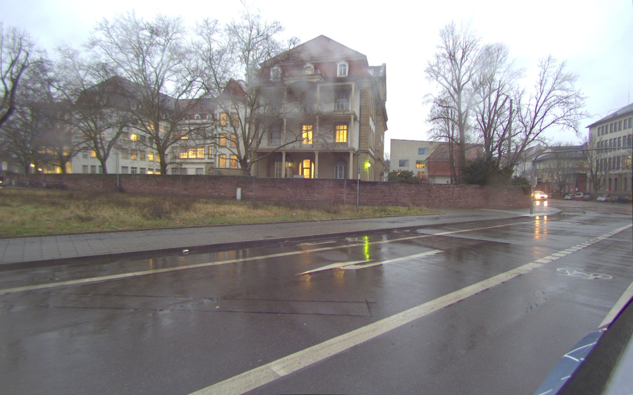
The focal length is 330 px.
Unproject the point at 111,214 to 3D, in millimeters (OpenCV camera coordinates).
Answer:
(-7169, 715, 11685)

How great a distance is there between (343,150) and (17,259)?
38586 mm

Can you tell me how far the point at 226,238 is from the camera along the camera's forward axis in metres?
9.42

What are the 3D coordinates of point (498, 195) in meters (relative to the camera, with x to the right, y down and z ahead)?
(19.24, 0.16, 33.70)

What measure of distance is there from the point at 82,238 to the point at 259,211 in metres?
7.56

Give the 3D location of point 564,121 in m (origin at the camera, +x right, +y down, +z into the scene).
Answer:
(24.64, -6.78, 32.01)

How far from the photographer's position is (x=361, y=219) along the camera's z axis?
16286 mm

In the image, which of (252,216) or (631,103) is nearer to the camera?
(252,216)

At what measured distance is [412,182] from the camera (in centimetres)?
3062

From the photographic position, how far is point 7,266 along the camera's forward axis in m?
6.15

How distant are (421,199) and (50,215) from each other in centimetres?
2751

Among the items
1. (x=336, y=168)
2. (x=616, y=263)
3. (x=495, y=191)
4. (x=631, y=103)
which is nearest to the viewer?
(x=616, y=263)

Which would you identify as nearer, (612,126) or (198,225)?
(198,225)

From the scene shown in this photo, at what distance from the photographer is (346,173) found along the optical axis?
143 ft

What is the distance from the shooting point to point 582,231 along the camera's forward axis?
46.4 ft

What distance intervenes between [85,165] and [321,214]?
6576 cm

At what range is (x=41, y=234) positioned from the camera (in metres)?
8.68

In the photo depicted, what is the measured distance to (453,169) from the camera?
61299 millimetres

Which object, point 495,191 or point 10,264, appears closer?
point 10,264

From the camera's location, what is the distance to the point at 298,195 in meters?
31.6

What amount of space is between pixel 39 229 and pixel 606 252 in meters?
15.6

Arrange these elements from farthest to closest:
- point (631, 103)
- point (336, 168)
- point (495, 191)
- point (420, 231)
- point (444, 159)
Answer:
point (631, 103)
point (444, 159)
point (336, 168)
point (495, 191)
point (420, 231)

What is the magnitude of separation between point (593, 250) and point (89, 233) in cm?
1430
